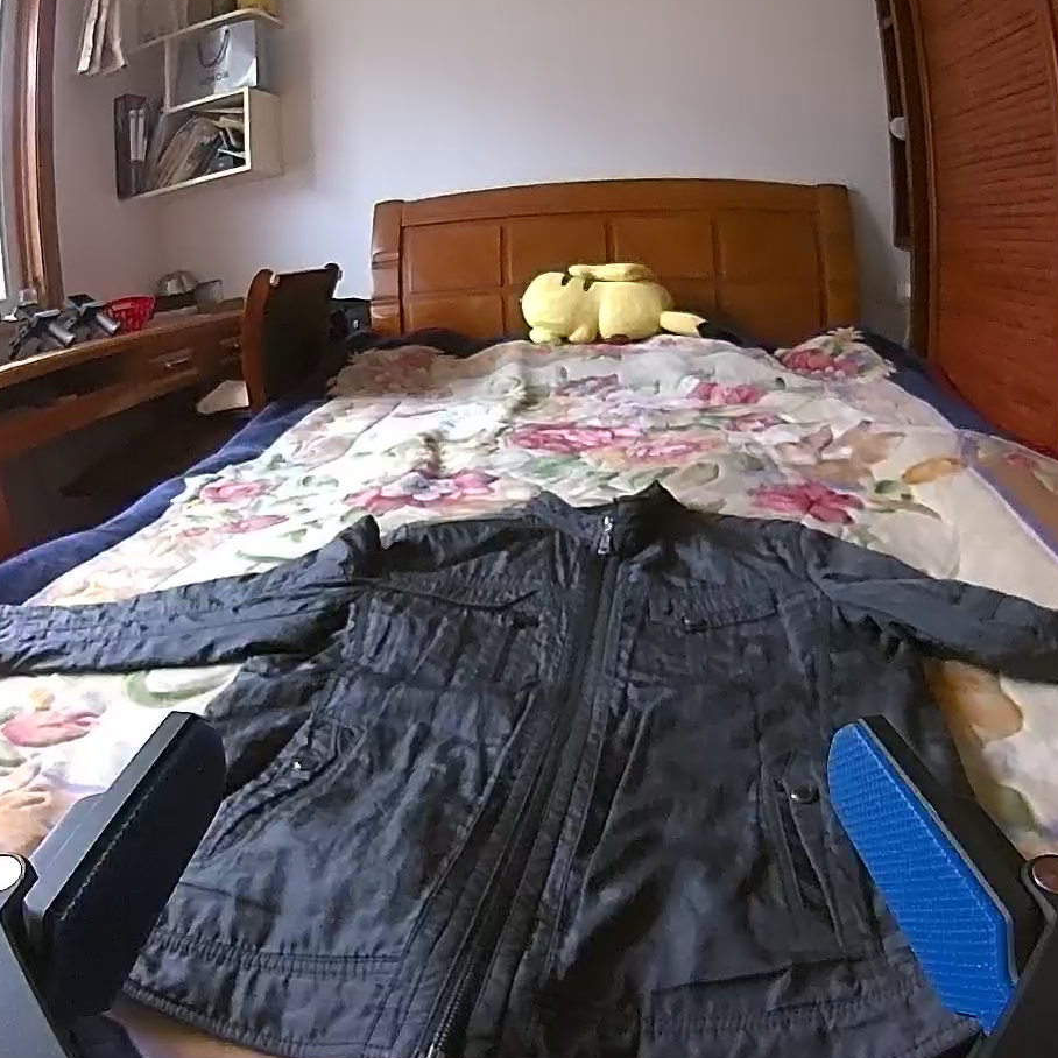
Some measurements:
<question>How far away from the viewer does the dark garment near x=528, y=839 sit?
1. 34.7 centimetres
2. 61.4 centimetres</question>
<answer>1.</answer>
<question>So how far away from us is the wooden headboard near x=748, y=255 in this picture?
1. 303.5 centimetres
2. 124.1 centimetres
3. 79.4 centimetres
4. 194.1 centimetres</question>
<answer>4.</answer>
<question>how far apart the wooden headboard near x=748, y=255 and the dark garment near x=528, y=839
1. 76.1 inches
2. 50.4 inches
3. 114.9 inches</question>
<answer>1.</answer>
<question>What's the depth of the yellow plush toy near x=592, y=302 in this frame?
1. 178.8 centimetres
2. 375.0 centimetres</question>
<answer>1.</answer>
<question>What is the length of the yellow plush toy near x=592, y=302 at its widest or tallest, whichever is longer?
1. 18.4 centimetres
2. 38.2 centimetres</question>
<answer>2.</answer>
